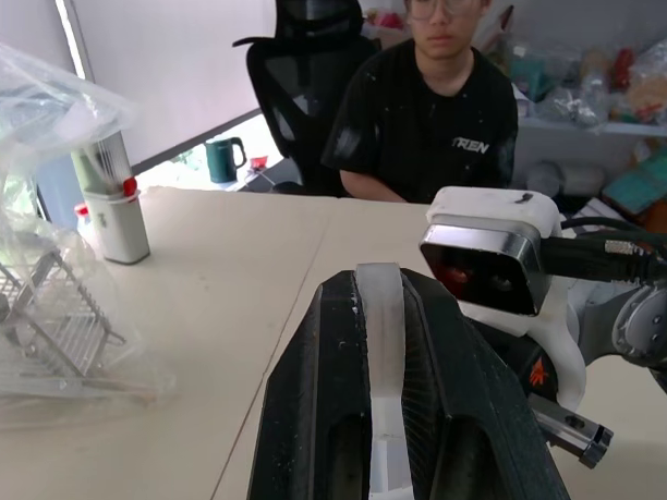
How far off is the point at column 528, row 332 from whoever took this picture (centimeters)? 18.0 centimeters
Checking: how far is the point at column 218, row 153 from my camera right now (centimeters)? 161.3 centimeters
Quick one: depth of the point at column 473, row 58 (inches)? 39.0 inches
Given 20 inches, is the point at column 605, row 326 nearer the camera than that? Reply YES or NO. YES
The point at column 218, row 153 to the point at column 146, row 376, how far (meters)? 1.329 meters
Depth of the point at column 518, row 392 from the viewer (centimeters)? 6.5 centimeters
